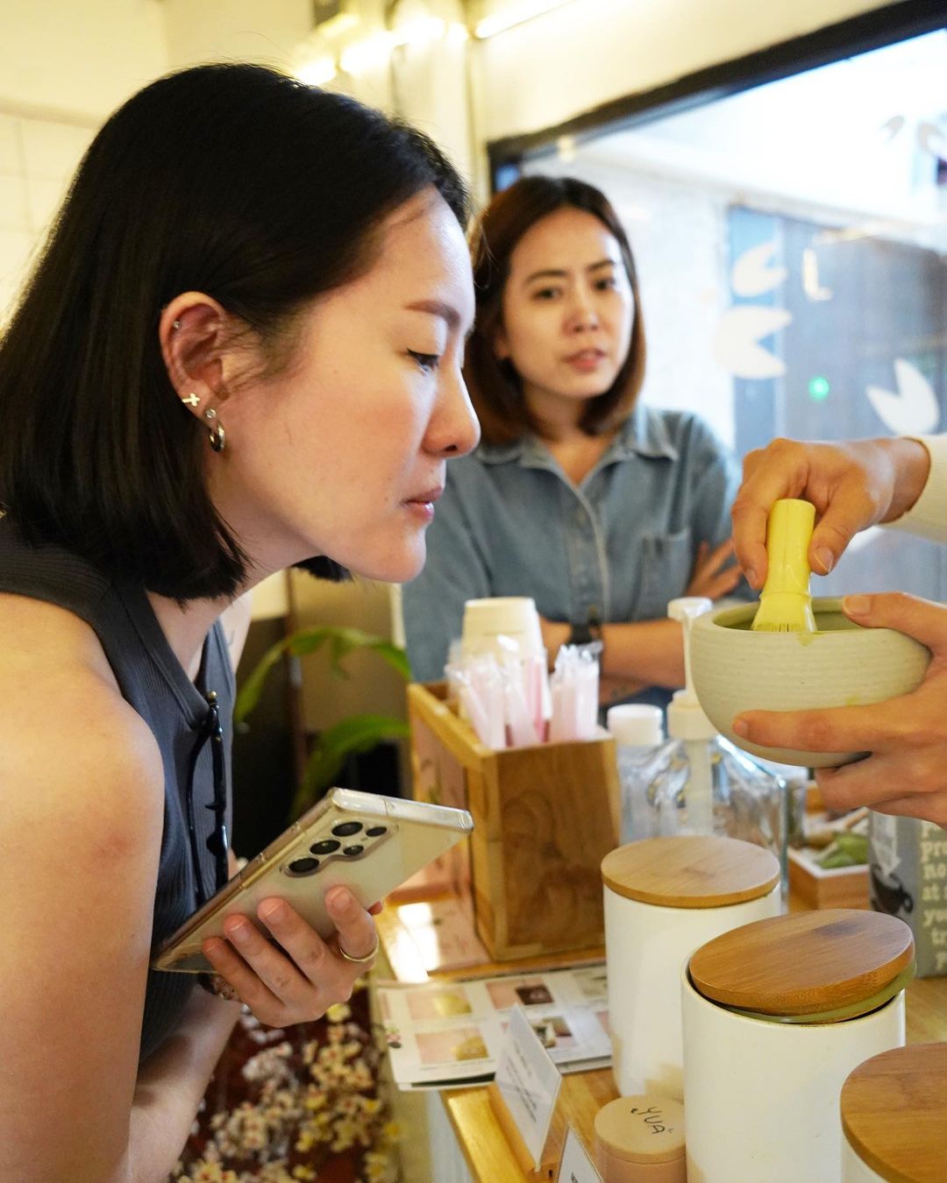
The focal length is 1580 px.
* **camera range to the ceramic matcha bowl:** 73 centimeters
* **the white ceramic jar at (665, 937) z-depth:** 80 centimeters
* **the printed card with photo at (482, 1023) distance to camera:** 94 centimeters
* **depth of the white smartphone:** 79 centimeters
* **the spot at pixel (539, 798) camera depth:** 100 centimeters
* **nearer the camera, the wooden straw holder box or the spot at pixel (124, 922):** the spot at pixel (124, 922)
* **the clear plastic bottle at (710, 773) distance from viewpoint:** 97 centimeters
